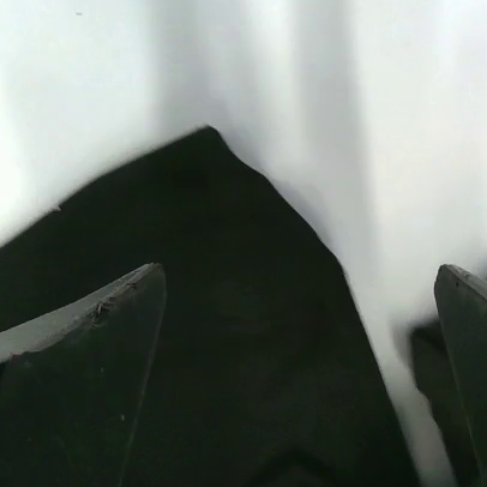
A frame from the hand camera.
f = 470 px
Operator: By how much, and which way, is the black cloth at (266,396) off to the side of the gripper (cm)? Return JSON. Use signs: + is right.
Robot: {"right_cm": -1.6}
